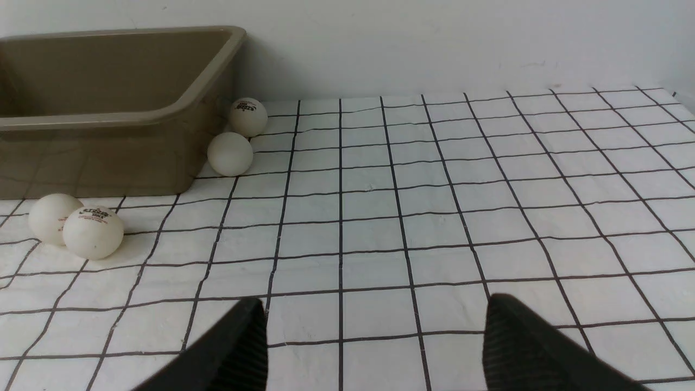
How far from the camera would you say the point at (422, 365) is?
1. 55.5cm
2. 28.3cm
2.
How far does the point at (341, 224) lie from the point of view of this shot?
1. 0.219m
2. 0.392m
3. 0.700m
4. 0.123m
2.
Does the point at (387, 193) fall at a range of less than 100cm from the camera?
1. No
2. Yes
2.
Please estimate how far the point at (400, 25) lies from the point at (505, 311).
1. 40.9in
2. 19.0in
2.
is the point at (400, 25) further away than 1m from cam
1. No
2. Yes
1.
